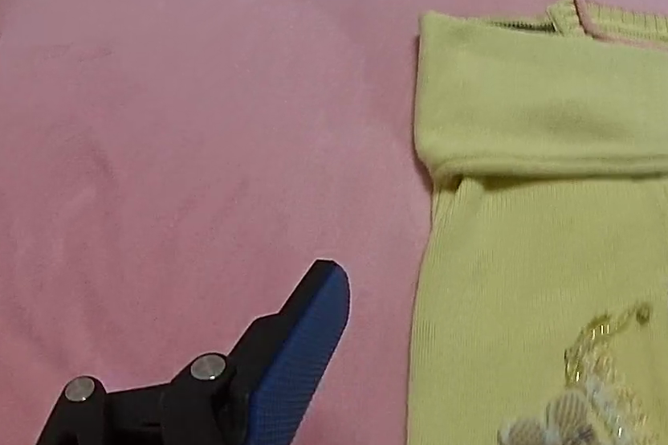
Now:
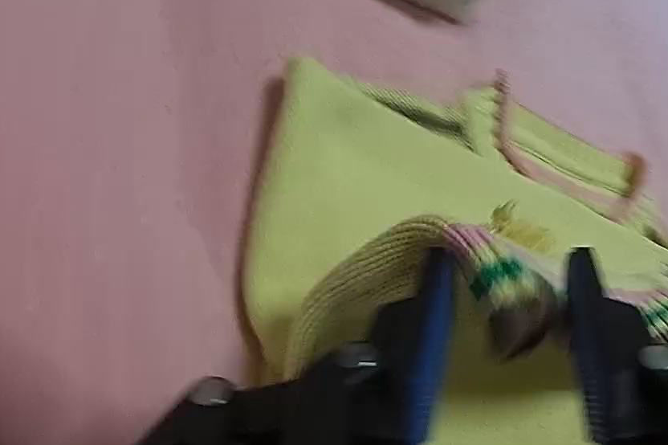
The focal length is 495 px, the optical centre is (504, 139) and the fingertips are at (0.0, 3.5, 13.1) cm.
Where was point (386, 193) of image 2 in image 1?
[504, 70]
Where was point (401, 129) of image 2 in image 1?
[505, 35]
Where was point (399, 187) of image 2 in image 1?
[513, 65]
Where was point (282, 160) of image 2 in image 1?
[425, 69]
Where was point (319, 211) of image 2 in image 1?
[458, 89]
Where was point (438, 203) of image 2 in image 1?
[547, 68]
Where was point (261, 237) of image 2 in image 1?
[421, 112]
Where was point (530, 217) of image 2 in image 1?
[628, 70]
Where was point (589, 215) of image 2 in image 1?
out of view
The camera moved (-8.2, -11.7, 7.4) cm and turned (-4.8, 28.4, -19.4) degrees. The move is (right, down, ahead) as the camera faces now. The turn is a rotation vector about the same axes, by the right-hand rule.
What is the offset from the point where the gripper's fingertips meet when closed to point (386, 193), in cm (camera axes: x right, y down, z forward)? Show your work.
Match in image 1: (504, 70)
Lens distortion: small
Corrected for the turn = (504, 70) rotated by (4.8, -28.4, 19.4) degrees = (276, -25)
Disparity in y = -25 − 193 = -218 px
Pixels from centre = -25 − 139 = -164 px
Depth = (focal length × move down − pixels from centre × move ahead) / disparity = (495 × (-11.7) − (-164) × 7.4) / (-218) = (-5791.5 − (-1213.6)) / (-218) = -4577.9 / (-218) = 21.0 cm
Right of the camera = (x − centre x) × depth / focal length = (386 − 504) × 21.0 / 495 = -5.0 cm
Down from the camera = (y − centre y) × depth / focal length = (193 − 139) × 21.0 / 495 = 2.3 cm
Offset = (right, down, depth) − fingertips = (-5.0, 2.3, 21.0) − (0.0, 3.5, 13.1) = (-5.0, -1.2, 7.9) cm
Between the fingers? no
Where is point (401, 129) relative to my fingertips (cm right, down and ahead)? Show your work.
Match in image 1: (505, 35)
Lens distortion: small
Corrected for the turn = (505, 35) rotated by (4.8, -28.4, 19.4) degrees = (290, -62)
Disparity in y = -62 − 129 = -191 px
Pixels from centre = -62 − 139 = -201 px
Depth = (focal length × move down − pixels from centre × move ahead) / disparity = (495 × (-11.7) − (-201) × 7.4) / (-191) = (-5791.5 − (-1487.4)) / (-191) = -4304.1 / (-191) = 22.5 cm
Right of the camera = (x − centre x) × depth / focal length = (401 − 504) × 22.5 / 495 = -4.7 cm
Down from the camera = (y − centre y) × depth / focal length = (129 − 139) × 22.5 / 495 = -0.5 cm
Offset = (right, down, depth) − fingertips = (-4.7, -0.5, 22.5) − (0.0, 3.5, 13.1) = (-4.7, -4.0, 9.4) cm
Between the fingers? no
